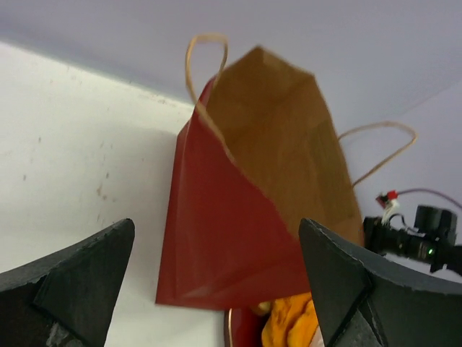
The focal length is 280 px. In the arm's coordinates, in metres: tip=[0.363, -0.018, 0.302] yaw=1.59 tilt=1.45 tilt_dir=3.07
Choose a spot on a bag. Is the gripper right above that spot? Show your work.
Bag: pixel (260, 165)
Spot straight below the gripper: (86, 300)
Offset right in the picture: about 0.198 m
Offset up in the picture: about 0.219 m
Picture right, in the arm's axes = (cos(yaw), sin(yaw)) = (cos(1.59), sin(1.59)) = (-0.019, 1.000)
Picture up, in the arm's axes = (-sin(yaw), cos(yaw)) = (-1.000, -0.019)
Move = offset right * picture right + offset up * picture up = 0.198 * (-0.019, 1.000) + 0.219 * (-1.000, -0.019) = (-0.223, 0.194) m
Goal = tip + move = (0.363, -0.018) + (-0.223, 0.194) = (0.140, 0.176) m
Length of the move = sqrt((-0.223)^2 + 0.194^2) = 0.296 m
Lined up (within 0.02 m)? 0.296 >= 0.02, so no
